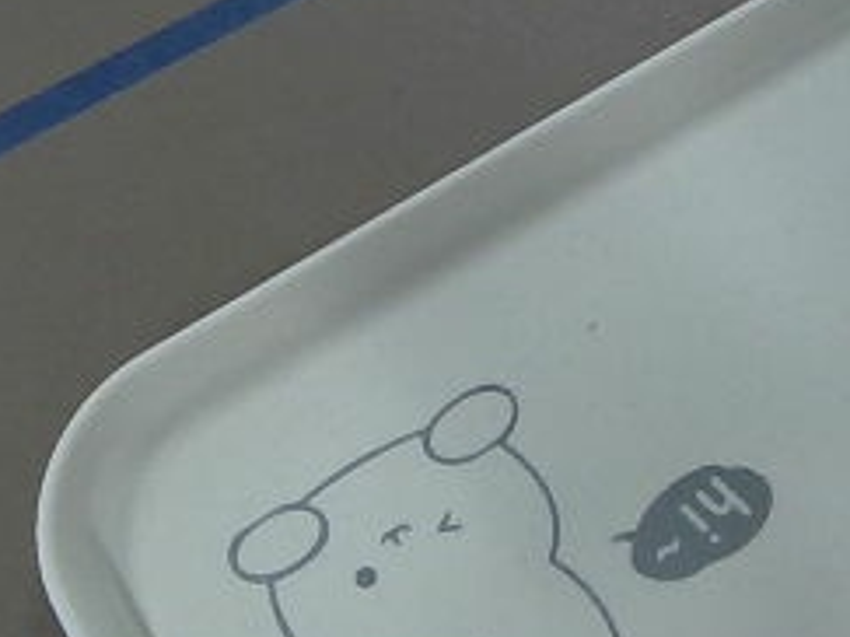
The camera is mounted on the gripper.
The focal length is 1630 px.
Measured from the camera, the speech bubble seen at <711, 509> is 11 inches away.
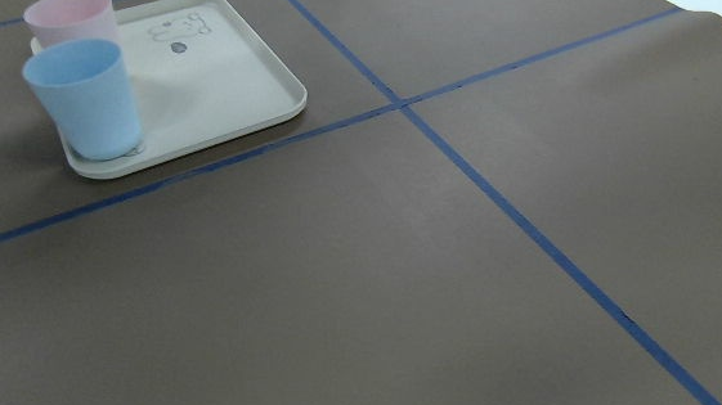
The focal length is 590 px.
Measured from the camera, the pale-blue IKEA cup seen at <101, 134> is 20 inches away.
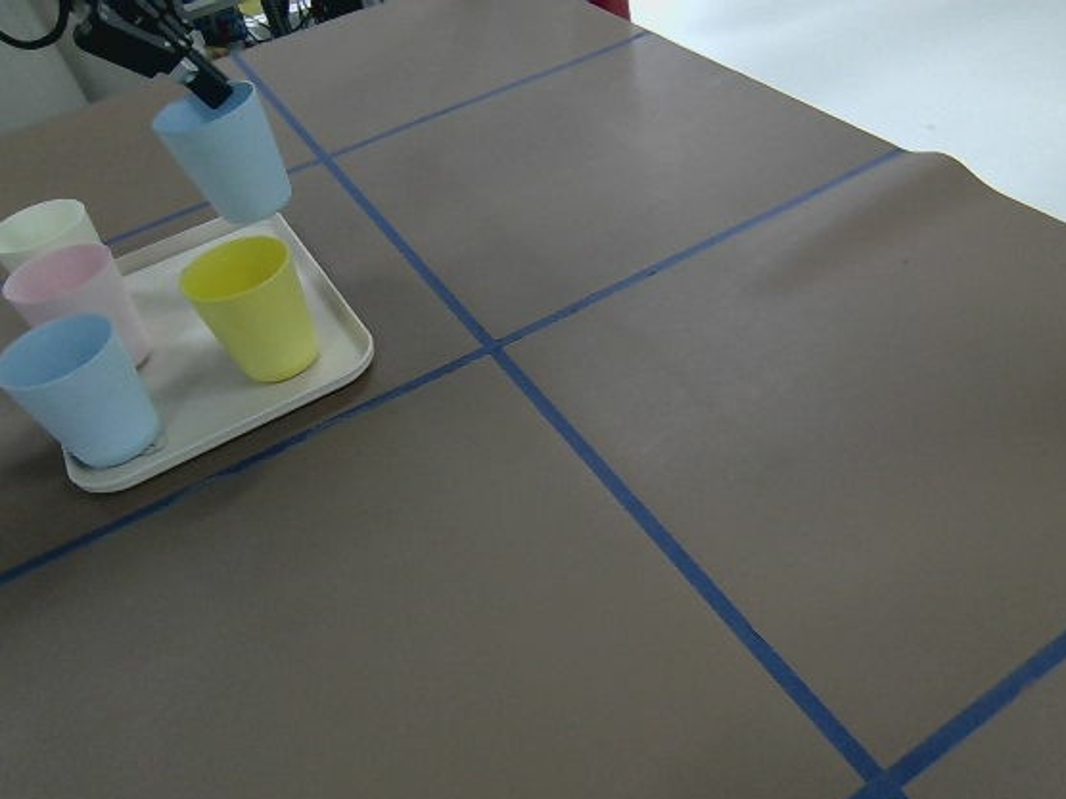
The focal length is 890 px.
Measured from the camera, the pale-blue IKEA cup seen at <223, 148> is 25 inches away.
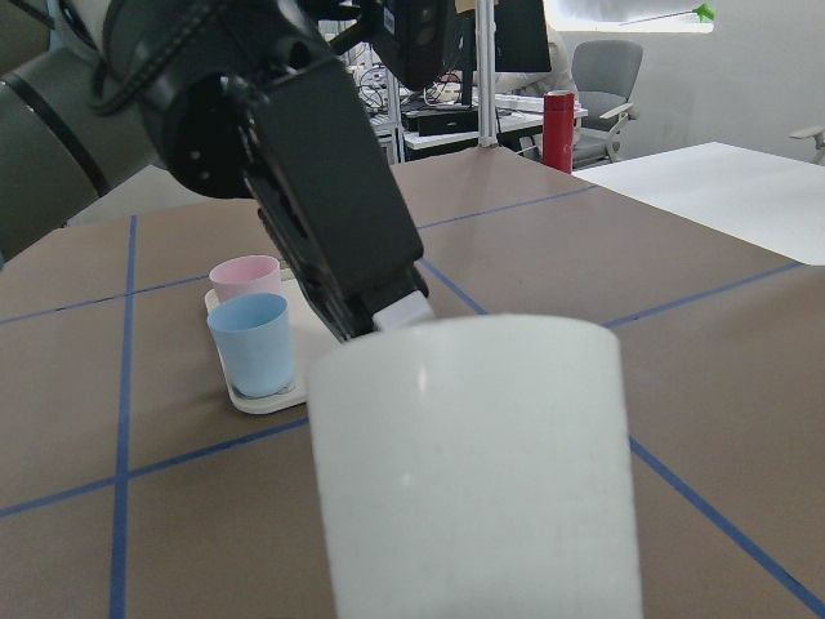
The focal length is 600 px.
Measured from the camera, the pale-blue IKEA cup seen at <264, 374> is 23 inches away.
